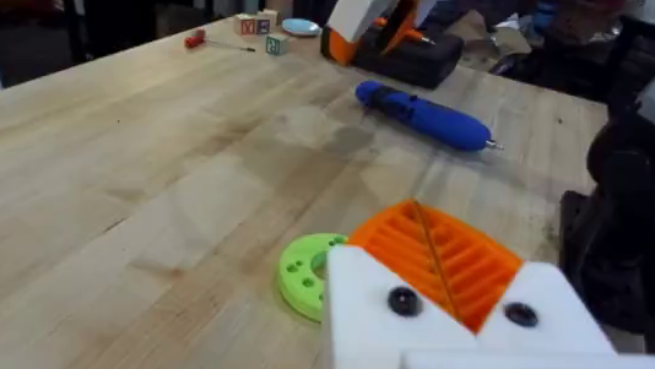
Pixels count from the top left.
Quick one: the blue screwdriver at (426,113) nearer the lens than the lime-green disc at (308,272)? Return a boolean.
False

